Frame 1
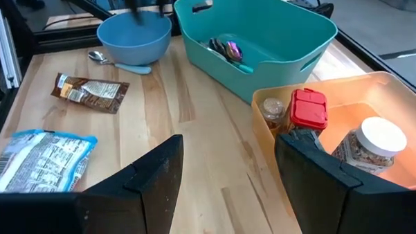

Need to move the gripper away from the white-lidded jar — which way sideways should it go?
left
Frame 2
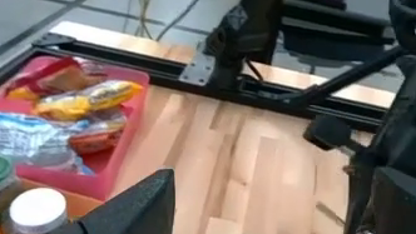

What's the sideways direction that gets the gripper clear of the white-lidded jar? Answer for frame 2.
right
